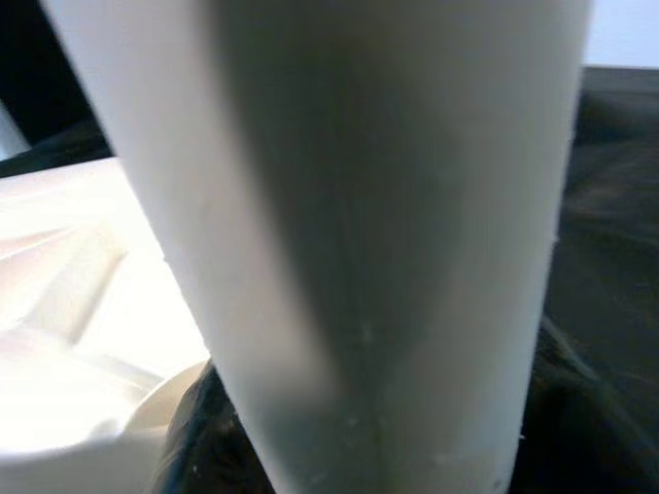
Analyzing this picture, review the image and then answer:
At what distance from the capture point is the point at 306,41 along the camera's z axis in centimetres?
3.5

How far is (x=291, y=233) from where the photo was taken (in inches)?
1.71

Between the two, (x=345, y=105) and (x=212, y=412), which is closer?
(x=345, y=105)

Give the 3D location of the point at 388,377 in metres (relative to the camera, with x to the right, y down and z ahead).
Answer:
(0.007, 0.017, 0.052)

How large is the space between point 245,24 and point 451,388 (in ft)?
0.160

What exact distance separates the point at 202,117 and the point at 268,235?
0.044ft

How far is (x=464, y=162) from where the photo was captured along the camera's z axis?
0.136 feet

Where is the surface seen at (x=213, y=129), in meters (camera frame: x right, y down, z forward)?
(-0.012, -0.011, 0.042)

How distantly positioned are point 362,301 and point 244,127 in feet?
0.073

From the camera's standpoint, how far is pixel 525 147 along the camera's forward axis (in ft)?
0.146

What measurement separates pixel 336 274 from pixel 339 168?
0.039 ft

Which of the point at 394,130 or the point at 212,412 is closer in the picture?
the point at 394,130

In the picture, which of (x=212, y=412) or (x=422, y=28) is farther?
(x=212, y=412)

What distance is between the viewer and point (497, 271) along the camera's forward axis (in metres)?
0.048

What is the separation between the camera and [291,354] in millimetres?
51

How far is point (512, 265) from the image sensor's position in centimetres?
4.9

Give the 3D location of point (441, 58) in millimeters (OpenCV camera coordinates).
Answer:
(10, -16, 36)

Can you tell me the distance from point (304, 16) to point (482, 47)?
0.016 metres

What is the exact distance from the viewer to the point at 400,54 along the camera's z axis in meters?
0.036

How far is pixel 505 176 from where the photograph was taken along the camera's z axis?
0.044 metres
